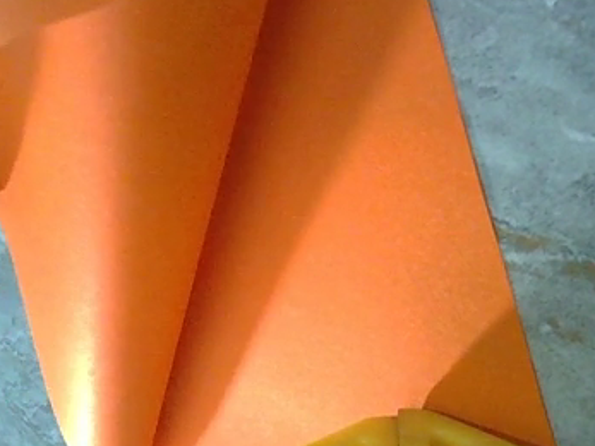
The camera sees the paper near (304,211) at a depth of 9 centimeters.
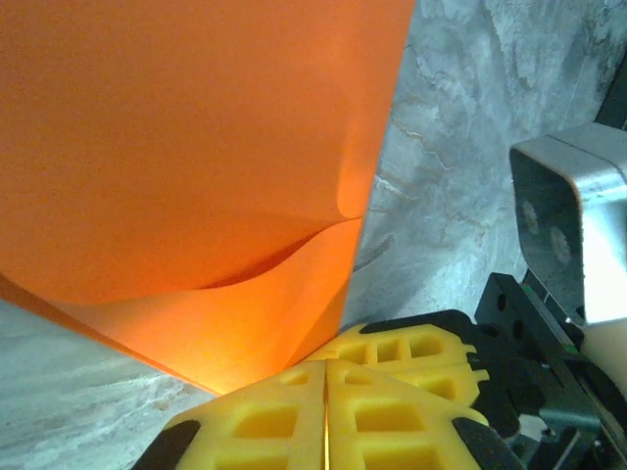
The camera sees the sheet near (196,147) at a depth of 8 centimeters.
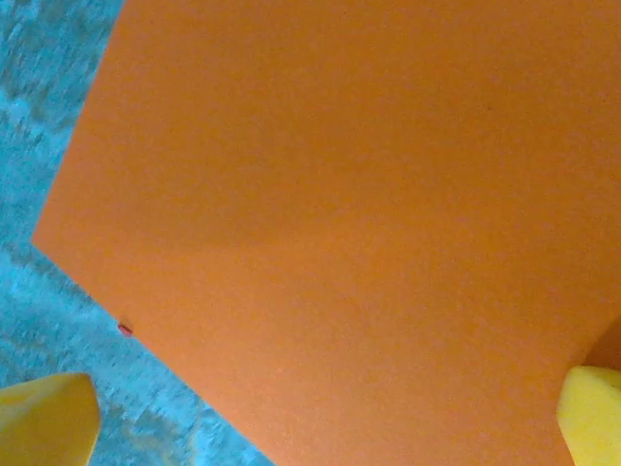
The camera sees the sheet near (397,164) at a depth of 9 centimeters.
